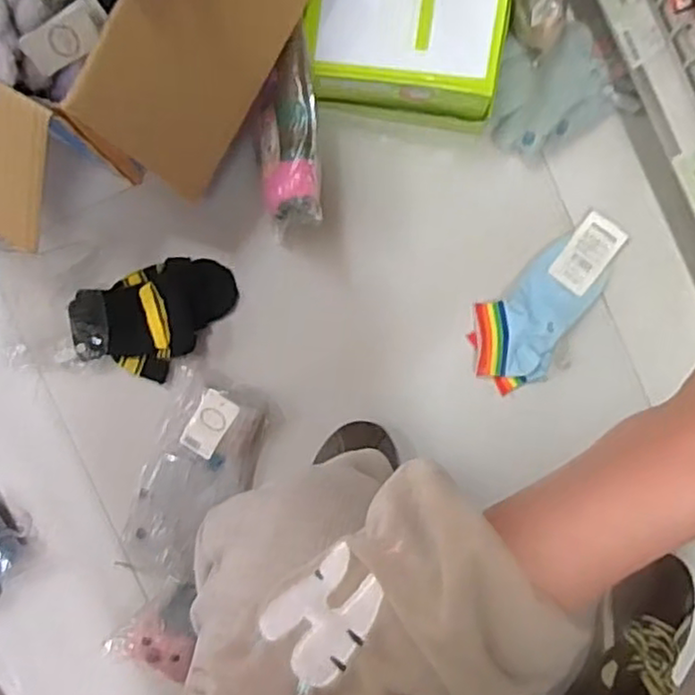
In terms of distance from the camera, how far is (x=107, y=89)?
56.0 centimetres

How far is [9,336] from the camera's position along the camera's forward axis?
0.734 metres

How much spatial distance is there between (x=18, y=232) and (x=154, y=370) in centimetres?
19.7

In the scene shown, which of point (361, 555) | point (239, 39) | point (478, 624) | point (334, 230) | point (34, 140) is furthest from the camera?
point (334, 230)

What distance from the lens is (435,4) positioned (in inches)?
27.17

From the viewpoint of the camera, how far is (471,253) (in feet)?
2.532

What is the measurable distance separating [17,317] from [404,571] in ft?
2.045

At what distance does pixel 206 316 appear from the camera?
75.1cm

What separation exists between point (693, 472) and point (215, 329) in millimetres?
589

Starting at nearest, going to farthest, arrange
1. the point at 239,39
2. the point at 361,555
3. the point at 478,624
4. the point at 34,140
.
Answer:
1. the point at 478,624
2. the point at 361,555
3. the point at 34,140
4. the point at 239,39

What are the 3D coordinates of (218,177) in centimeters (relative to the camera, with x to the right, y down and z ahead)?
(-14.1, -18.1, 76.6)

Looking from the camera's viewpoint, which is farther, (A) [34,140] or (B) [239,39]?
(B) [239,39]

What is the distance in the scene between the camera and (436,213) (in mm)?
774

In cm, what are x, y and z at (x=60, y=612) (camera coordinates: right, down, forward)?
(-33.0, 30.4, 75.0)

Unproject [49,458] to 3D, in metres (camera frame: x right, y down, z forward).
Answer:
(-0.340, 0.127, 0.761)

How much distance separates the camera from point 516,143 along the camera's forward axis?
0.756 meters

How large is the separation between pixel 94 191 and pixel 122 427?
253 mm

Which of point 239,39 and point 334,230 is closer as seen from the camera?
point 239,39

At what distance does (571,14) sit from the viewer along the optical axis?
762mm

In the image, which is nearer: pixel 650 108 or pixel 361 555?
pixel 361 555

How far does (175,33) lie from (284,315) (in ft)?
0.963

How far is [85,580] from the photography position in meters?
0.752

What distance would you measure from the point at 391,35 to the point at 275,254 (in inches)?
9.39
